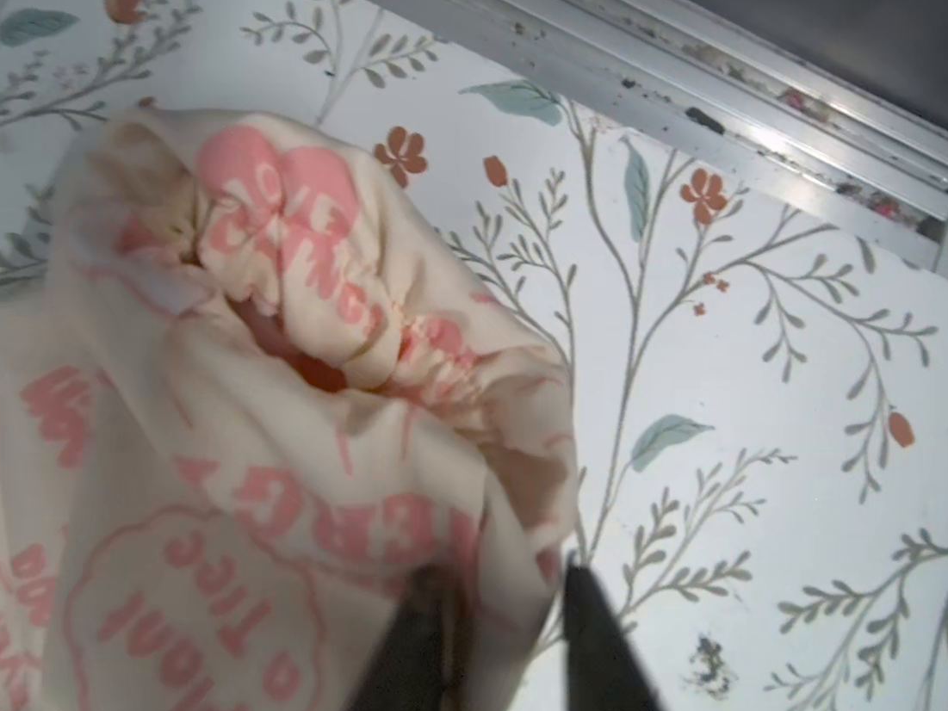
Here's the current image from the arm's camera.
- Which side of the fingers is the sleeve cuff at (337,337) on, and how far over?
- I'd say 41 mm to the left.
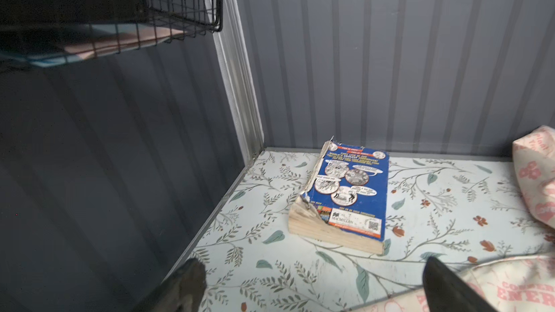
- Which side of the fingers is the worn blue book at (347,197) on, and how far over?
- I'd say 56 mm to the right.
